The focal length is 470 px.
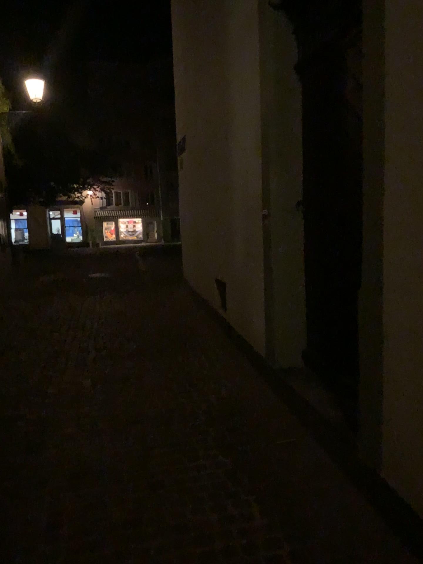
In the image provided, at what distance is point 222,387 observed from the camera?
3.82 metres

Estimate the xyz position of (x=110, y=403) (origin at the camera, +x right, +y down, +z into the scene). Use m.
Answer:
(-0.77, 0.98, 3.61)

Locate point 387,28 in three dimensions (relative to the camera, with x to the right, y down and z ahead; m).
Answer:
(0.71, -1.00, 1.90)

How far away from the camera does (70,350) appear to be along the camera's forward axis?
195 inches

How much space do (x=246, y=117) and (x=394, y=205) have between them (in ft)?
7.65

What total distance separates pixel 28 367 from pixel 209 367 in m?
1.73

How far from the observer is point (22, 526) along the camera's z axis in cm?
229

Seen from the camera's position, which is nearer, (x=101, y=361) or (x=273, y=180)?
(x=273, y=180)

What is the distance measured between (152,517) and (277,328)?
1.86 metres

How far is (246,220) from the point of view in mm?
4309

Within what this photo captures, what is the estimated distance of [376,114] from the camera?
2.07m

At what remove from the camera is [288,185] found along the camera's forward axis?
357 centimetres

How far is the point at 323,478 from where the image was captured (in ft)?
8.23

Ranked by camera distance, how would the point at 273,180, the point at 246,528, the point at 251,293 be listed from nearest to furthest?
the point at 246,528
the point at 273,180
the point at 251,293

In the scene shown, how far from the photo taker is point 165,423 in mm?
3244

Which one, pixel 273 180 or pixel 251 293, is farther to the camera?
pixel 251 293

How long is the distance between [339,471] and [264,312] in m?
1.57

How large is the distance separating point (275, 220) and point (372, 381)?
69.4 inches

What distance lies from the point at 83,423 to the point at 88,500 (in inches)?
35.5

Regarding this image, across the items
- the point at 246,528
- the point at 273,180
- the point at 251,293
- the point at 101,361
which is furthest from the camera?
the point at 101,361

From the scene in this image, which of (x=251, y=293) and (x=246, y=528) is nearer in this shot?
(x=246, y=528)

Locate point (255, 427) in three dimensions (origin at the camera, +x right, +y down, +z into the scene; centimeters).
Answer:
(30, 101, 312)

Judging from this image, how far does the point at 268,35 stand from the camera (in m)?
3.66
